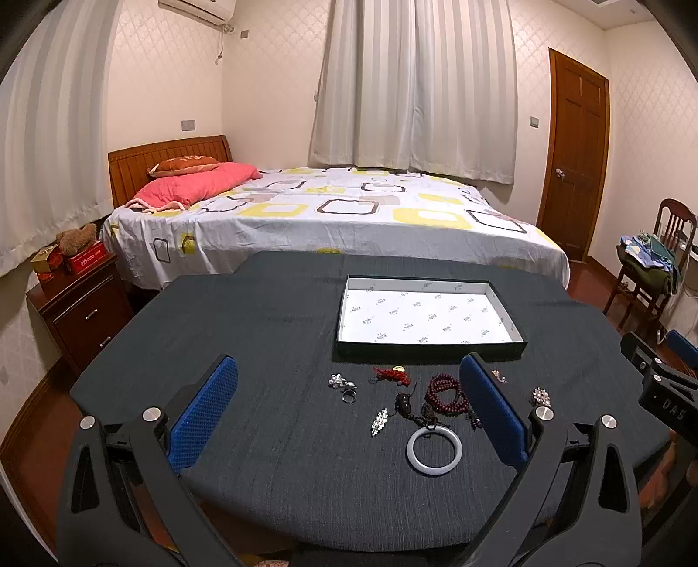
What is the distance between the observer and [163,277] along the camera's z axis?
962 millimetres

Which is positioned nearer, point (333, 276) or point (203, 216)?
point (333, 276)

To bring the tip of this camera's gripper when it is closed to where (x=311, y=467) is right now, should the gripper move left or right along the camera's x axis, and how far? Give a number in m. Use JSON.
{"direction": "left", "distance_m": 0.043}

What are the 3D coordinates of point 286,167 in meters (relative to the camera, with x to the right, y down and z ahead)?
(-0.546, -0.990, 2.156)

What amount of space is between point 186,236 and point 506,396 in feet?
3.56

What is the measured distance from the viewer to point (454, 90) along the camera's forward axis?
1.57 metres

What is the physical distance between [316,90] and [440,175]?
1244 millimetres

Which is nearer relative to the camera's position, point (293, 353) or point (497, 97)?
point (293, 353)

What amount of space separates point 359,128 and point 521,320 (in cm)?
187.0

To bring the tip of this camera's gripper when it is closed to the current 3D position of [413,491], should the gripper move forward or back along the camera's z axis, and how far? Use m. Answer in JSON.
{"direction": "forward", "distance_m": 0.095}

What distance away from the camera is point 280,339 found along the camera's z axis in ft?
1.47

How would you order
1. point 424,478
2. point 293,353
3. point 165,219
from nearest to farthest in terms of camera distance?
point 424,478 < point 293,353 < point 165,219

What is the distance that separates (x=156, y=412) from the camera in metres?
0.06

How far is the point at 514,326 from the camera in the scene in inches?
17.12

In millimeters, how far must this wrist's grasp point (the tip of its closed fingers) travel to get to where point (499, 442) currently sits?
83

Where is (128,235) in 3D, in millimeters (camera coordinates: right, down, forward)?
(-1025, -211, 918)

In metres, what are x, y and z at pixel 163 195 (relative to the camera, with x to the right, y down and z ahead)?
(-0.958, -0.444, 1.094)

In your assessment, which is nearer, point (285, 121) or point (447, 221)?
point (447, 221)

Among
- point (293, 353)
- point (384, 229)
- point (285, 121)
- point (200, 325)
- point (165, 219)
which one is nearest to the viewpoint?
point (293, 353)

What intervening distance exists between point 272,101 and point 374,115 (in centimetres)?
90.6

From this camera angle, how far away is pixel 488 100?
155.5 cm

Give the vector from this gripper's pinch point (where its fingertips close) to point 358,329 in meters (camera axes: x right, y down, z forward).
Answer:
(0.017, 0.051, 0.347)

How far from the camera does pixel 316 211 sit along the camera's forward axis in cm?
93.0

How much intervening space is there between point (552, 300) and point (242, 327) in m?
0.73

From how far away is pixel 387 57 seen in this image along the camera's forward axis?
5.000ft

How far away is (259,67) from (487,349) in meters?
2.58

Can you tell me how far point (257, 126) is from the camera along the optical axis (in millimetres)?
1989
